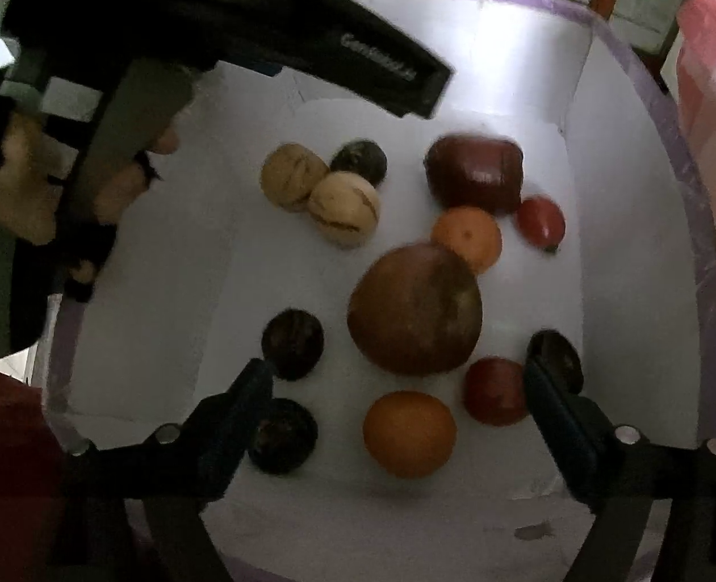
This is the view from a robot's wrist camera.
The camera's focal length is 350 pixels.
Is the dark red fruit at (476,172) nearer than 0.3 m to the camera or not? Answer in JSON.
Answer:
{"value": true}
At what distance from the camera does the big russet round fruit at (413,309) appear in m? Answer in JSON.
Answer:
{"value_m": 0.145}
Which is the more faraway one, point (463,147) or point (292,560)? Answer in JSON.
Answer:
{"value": "point (463,147)"}
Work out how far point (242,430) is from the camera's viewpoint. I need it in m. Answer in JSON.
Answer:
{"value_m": 0.086}
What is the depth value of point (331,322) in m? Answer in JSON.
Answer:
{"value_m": 0.207}
